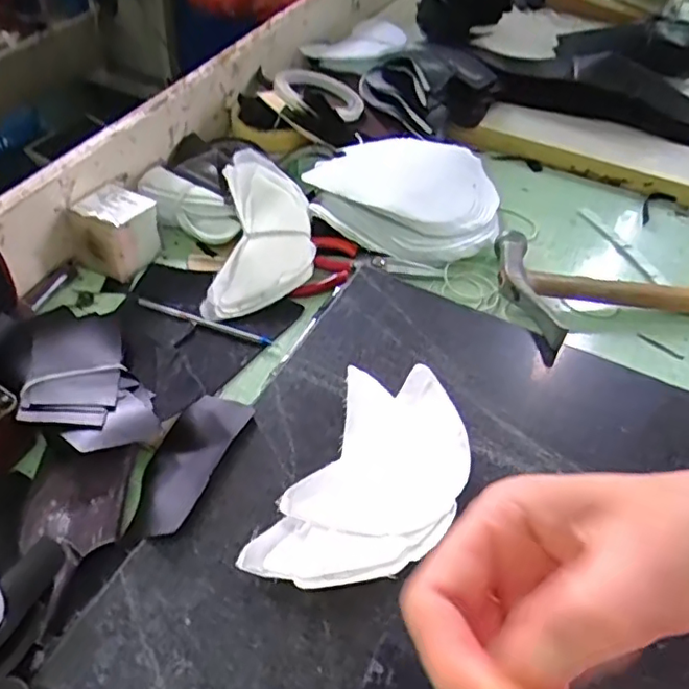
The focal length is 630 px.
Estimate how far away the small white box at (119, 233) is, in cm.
54.6
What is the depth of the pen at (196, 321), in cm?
51.5
